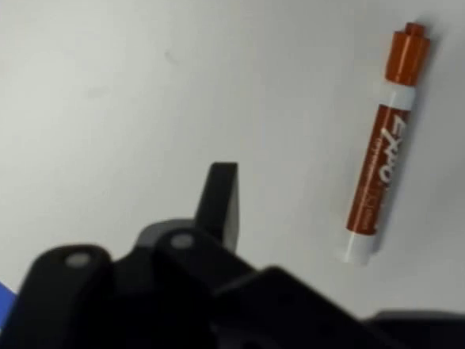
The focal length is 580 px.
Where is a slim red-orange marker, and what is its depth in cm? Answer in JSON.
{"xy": [389, 140], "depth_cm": 27.5}
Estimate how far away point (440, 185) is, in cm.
28.9
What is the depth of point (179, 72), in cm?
28.9
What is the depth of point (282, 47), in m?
0.282
